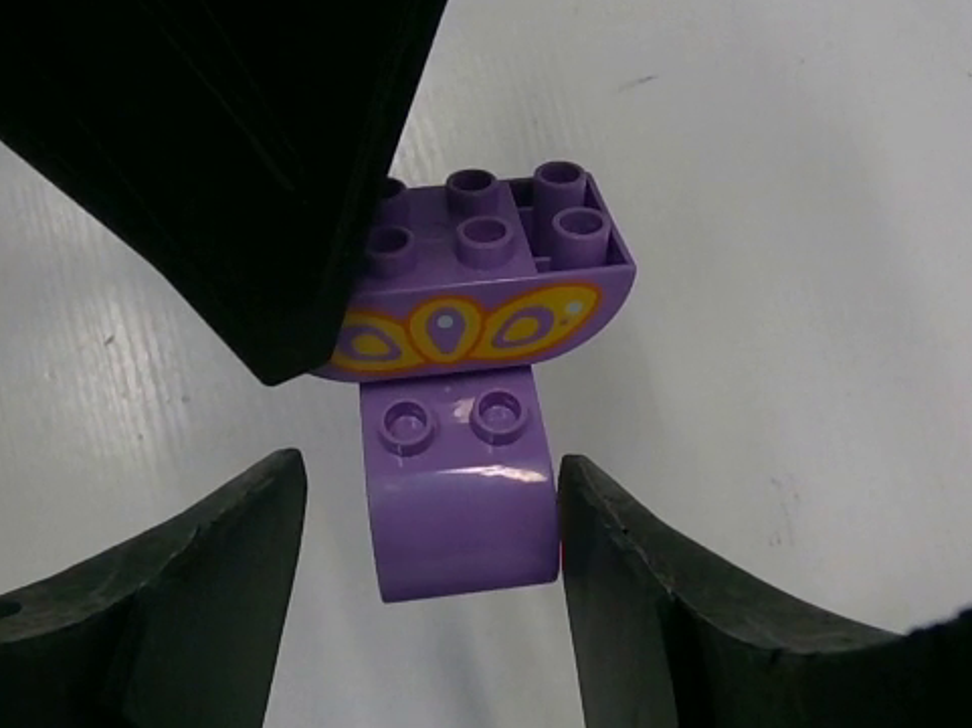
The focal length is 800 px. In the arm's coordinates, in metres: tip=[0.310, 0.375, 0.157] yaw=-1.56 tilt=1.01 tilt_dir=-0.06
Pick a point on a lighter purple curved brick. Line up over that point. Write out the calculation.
Lighter purple curved brick: pixel (461, 500)
Spot straight below the gripper: (428, 470)
Offset right in the image ≈ 0.003 m
Offset up in the image ≈ -0.005 m
Image right, in the arm's axes = (cos(yaw), sin(yaw)) = (cos(-1.56), sin(-1.56)) = (0.011, -1.000)
Image up, in the arm's axes = (-sin(yaw), cos(yaw)) = (1.000, 0.011)
Move = offset right · image right + offset up · image up = 0.003 · (0.011, -1.000) + (-0.005) · (1.000, 0.011) = (-0.005, -0.003) m
New position = tip + move = (0.310, 0.375) + (-0.005, -0.003) = (0.305, 0.372) m
Length of the move = √((-0.005)² + (-0.003)²) = 0.006 m
Lined up already (within 0.02 m)? 0.006 < 0.02, so yes
